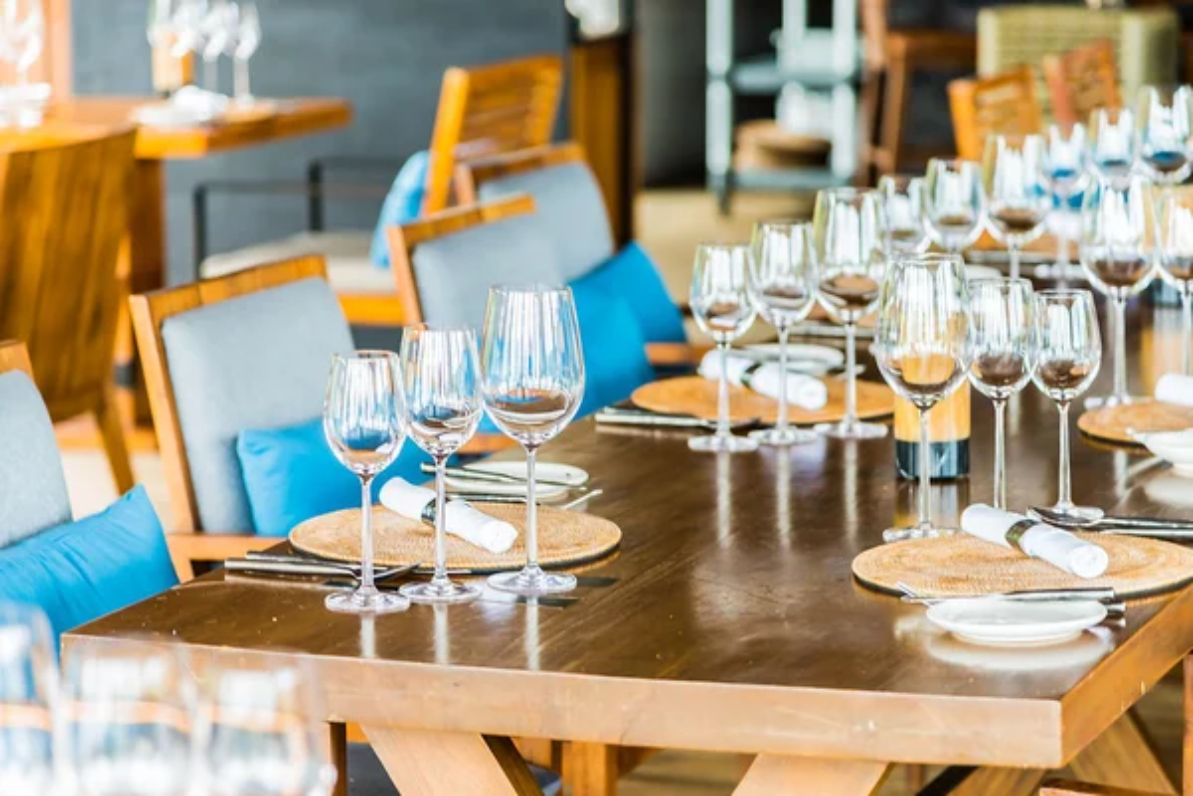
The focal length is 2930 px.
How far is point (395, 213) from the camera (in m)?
7.041
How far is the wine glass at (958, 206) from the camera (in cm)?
418.5
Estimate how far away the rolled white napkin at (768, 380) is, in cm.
355.1
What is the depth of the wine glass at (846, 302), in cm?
335.2
